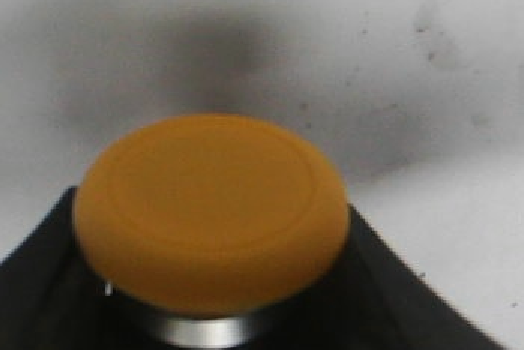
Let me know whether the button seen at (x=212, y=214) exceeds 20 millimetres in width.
yes
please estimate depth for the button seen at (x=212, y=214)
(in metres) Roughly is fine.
0.10
